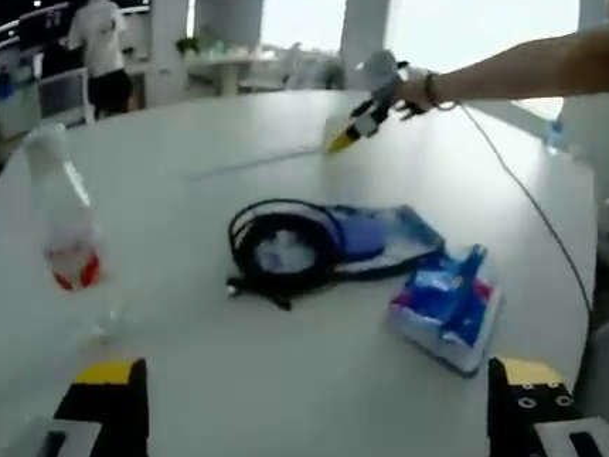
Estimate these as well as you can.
From point (126, 36), how far is point (383, 304)? Use m.
6.42 m
Along the viewing direction, how far away is point (357, 109)? Use m.
0.58 m
Depth to point (336, 34), please. Use m.
2.96 m
Which one's further back, point (383, 304) or point (238, 29)?
Point (238, 29)
how far away is point (126, 36) from the camera in this shot
Use m.
4.12 m
Estimate how far from the lens point (347, 293) is. Use m.
0.28 m
How far does the camera sit from point (547, 122)? Use m.
1.57 m
